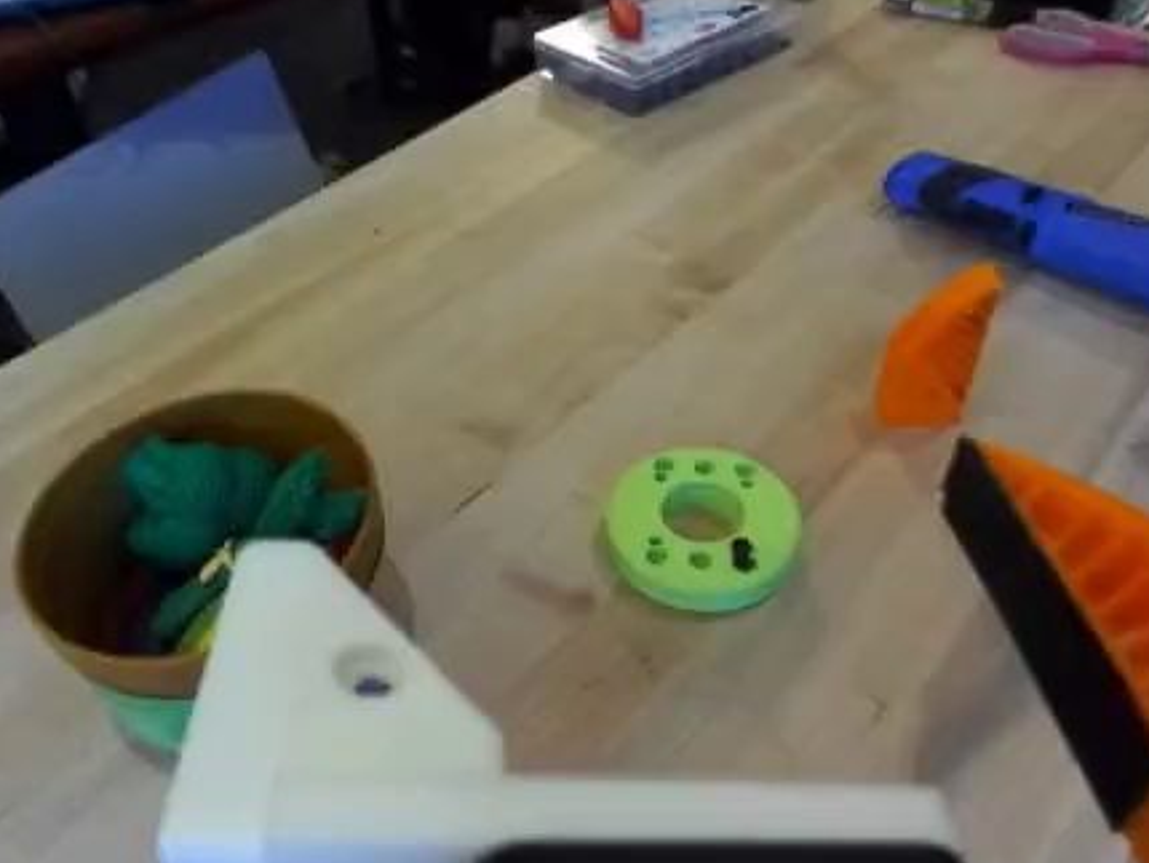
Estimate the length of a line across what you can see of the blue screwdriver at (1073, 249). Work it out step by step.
Actual size ≈ 4.5 cm
Endpoints: (1064, 276), (1090, 201)
Size in pixels = sqrt((1090 - 1064)^2 + (276 - 201)^2) = 79 px
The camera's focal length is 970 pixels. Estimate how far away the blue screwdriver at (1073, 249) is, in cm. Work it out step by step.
Depth = focal length * actual size / size in pixels = 970 * 4.5 / 79 = 55.3 cm
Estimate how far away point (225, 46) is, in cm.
324.1
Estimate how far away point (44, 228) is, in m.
1.476
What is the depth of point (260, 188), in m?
1.732
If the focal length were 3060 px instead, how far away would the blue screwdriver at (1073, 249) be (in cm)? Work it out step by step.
Depth = focal length * actual size / size in pixels = 3060 * 4.5 / 79 = 174.3 cm
